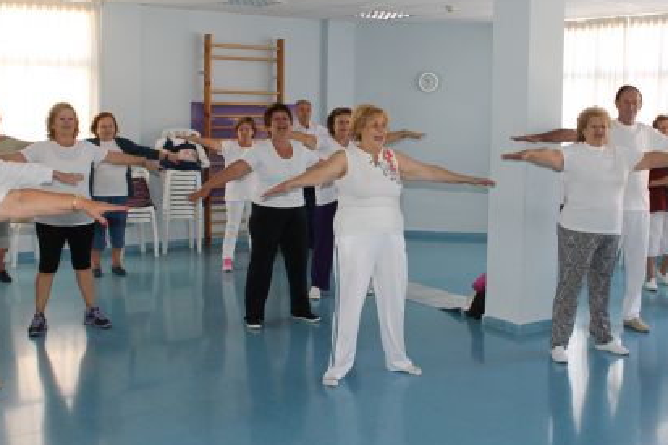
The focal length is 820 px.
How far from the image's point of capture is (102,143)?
21.7 ft

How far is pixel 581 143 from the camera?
502cm

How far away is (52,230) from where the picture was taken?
5437 millimetres

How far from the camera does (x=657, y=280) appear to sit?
310 inches

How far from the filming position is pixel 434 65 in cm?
1093

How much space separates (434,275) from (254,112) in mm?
3589

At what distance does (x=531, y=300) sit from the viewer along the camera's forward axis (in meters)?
5.97

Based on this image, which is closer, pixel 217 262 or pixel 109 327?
pixel 109 327

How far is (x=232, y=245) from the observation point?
8241mm

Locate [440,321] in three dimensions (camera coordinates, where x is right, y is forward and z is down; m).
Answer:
(0.82, 6.32, 0.76)

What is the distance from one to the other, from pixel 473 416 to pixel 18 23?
23.3ft

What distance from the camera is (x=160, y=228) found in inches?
378

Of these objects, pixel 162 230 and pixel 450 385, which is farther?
pixel 162 230

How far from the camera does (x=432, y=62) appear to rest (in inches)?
431

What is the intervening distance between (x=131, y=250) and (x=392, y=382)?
525 cm

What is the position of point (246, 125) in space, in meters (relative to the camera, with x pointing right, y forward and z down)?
(-0.78, 7.40, -0.88)

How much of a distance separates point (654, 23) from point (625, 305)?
4639 millimetres

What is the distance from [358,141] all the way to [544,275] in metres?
2.10

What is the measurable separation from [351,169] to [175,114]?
5799 mm

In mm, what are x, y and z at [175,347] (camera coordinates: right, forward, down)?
(-1047, 5545, 822)

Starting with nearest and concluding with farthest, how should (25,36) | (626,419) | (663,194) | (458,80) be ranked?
(626,419) < (663,194) < (25,36) < (458,80)

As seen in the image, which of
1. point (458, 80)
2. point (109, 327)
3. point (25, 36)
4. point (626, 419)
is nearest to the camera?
point (626, 419)
